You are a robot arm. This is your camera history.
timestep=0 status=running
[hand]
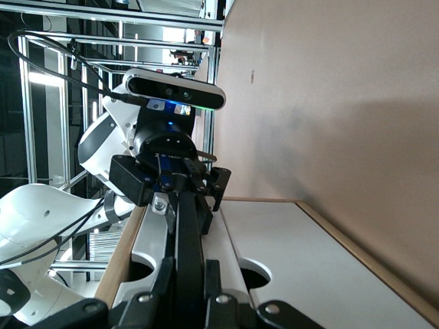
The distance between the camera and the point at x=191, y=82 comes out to 11 inches.
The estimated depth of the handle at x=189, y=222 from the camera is 7 inches.
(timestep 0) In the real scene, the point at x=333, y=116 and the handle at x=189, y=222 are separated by 8 inches, point to point.
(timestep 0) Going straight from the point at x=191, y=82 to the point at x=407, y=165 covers 8 inches.
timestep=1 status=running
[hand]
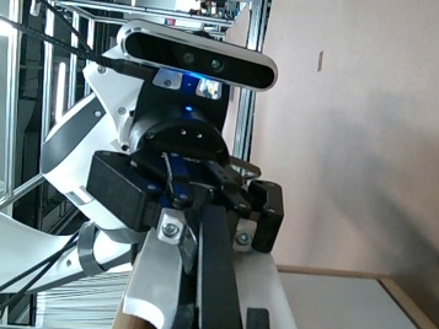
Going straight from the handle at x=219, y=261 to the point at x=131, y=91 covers 6 inches.
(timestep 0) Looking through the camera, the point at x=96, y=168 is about 15 inches away.
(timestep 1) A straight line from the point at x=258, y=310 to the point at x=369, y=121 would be 14 inches long.
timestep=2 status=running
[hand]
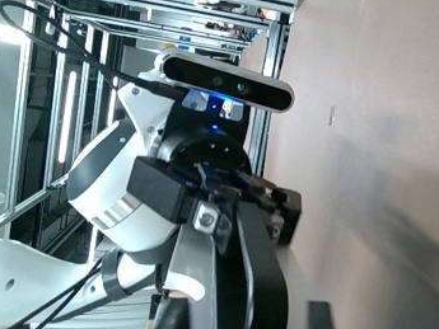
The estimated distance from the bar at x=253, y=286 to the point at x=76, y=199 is 10 inches.
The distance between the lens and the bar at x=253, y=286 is 7 inches.
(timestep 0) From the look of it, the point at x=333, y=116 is 13 inches from the camera.
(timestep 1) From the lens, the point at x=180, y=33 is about 11 inches away.
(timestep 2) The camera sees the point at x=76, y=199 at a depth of 16 inches.
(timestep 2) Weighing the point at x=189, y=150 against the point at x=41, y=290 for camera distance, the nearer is the point at x=189, y=150.
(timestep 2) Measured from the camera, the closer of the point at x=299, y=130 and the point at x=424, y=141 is the point at x=424, y=141.
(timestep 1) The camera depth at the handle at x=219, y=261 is 7 inches.
